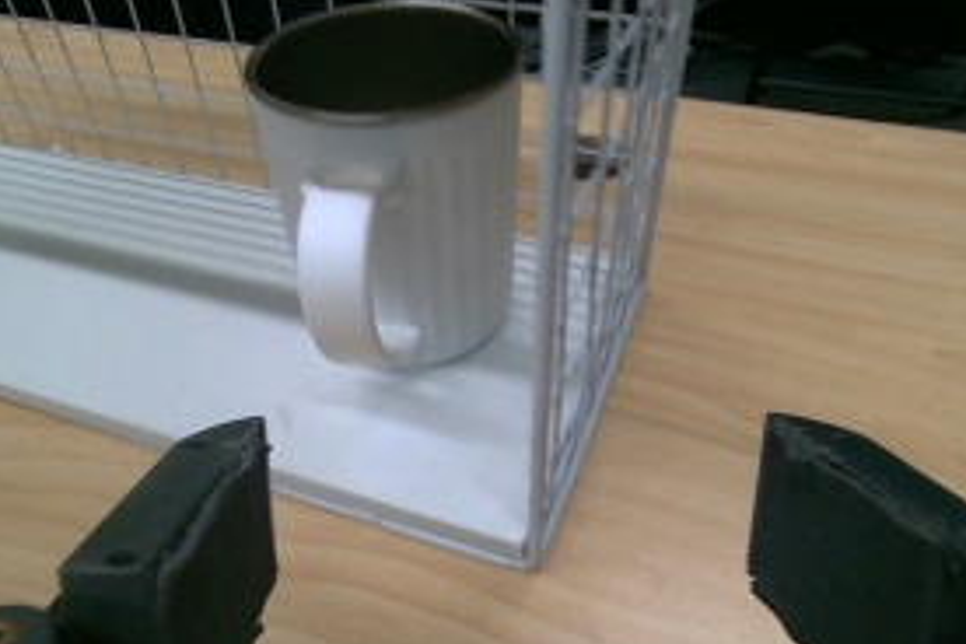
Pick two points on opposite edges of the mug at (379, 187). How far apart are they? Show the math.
Actual size ≈ 7.7 cm
Edges: (274, 187), (516, 187)
Size in pixels = 516 - 274 = 242 px
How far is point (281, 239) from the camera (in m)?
0.349
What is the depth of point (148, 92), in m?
0.492
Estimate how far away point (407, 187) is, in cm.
22.3
